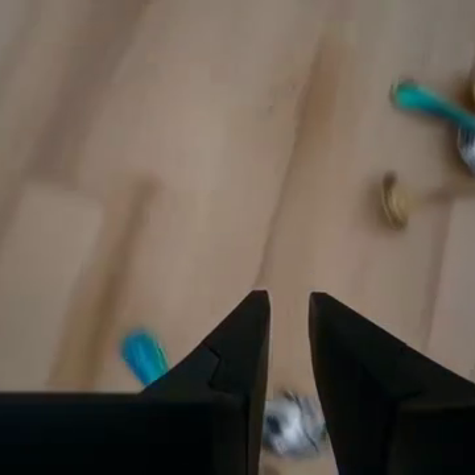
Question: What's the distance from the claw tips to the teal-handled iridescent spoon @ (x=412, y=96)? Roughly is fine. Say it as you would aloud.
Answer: twenty-six centimetres

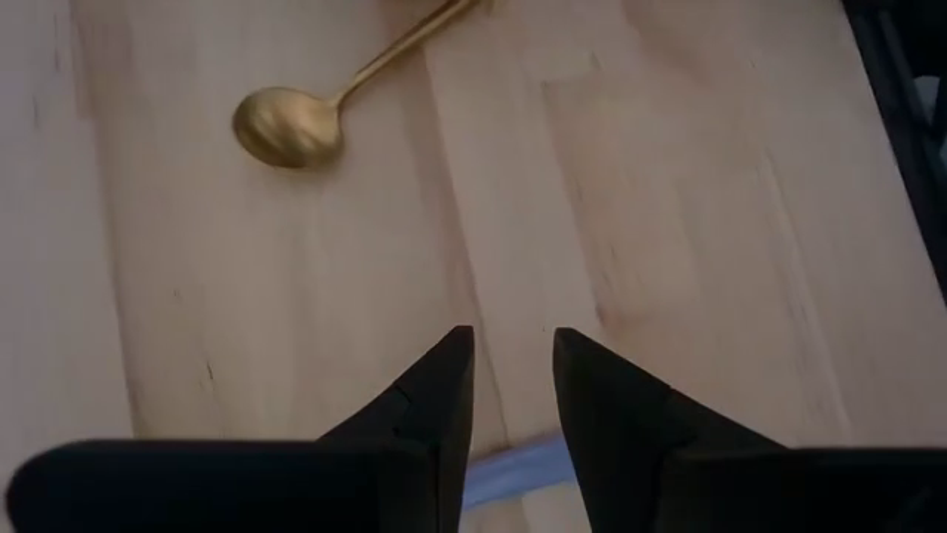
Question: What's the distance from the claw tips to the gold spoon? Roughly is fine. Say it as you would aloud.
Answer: thirteen centimetres

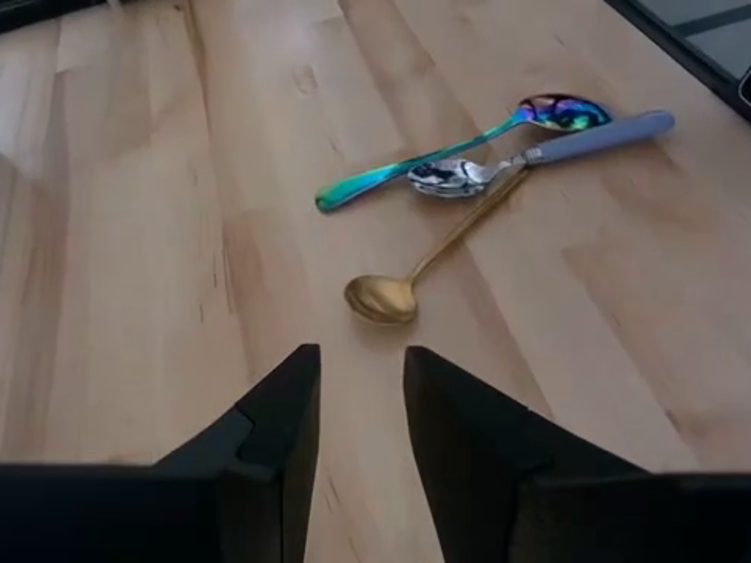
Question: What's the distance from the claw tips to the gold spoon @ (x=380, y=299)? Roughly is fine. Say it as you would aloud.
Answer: sixteen centimetres

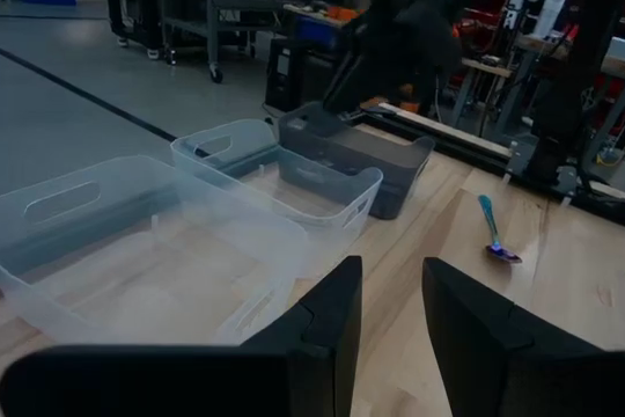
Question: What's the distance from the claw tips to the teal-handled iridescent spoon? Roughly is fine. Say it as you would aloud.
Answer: thirty-nine centimetres

